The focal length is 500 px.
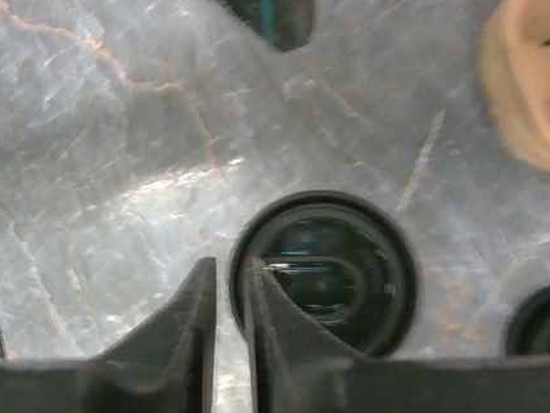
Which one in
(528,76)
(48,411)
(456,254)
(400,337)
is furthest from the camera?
(456,254)

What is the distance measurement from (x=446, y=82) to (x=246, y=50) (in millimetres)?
134

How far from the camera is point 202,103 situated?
0.343 metres

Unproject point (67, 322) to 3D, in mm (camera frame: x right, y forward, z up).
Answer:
(-145, 341, -81)

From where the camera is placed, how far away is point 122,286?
0.340m

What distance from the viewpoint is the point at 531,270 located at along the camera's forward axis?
32.4 centimetres

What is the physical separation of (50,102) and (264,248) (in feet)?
0.722

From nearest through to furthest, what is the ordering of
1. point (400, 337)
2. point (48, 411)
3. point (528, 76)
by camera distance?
point (48, 411)
point (400, 337)
point (528, 76)

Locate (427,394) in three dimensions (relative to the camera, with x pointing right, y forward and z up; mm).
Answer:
(10, 34, -12)

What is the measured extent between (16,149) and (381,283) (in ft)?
0.903

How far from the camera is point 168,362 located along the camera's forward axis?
77 millimetres

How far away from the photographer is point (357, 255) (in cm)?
22.8

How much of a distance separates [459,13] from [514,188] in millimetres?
119

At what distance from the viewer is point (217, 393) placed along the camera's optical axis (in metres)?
0.332

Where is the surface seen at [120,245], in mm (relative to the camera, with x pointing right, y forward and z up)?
(-107, 341, -27)

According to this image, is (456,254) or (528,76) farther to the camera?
(456,254)

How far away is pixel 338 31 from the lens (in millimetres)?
340

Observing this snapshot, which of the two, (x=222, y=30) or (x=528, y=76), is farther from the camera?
(x=222, y=30)

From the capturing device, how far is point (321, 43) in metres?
0.340

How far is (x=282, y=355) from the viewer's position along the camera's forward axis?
8.0cm

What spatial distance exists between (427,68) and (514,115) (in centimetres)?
8.2

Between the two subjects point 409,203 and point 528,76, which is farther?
point 409,203

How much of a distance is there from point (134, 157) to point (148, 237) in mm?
56
